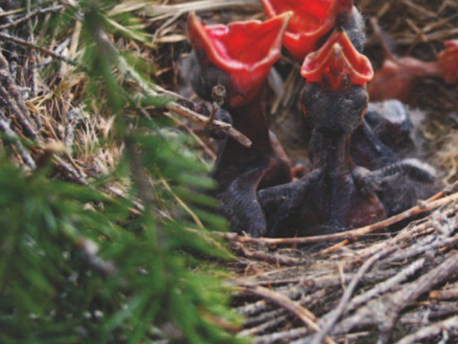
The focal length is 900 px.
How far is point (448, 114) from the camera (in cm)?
34.6
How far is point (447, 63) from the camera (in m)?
0.326
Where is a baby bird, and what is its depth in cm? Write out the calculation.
Location: (244, 108)
Opposite edges: (234, 22), (252, 235)
Apparent size = √((252 − 234)² + (235 − 22)²) = 214 px
True size ≈ 6.2 cm
Distance from the camera = focal length × true size / apparent size = 900 × 6.2 / 214 = 26.1 cm
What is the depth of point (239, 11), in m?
0.334
